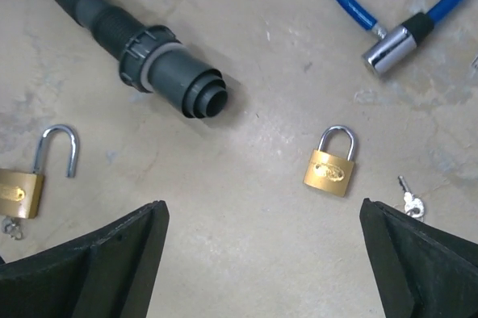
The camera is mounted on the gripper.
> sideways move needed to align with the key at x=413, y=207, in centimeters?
right: 11.9 centimetres
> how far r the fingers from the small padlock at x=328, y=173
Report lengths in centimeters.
15.8 centimetres
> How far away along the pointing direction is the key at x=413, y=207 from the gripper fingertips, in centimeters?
7.9 centimetres
